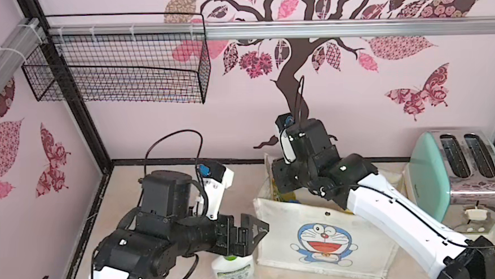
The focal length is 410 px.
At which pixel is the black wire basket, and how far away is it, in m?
(161, 57), 0.972 m
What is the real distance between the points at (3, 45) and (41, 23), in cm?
12.2
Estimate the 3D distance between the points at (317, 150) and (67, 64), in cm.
71.5
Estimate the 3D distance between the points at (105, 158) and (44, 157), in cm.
25.6
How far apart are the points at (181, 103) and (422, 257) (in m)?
0.610
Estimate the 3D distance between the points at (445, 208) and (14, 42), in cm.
99.3
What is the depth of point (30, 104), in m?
0.861
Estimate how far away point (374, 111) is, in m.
1.179
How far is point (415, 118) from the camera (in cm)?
120.2
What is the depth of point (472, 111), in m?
1.183
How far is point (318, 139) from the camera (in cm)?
67.9
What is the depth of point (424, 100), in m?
1.161
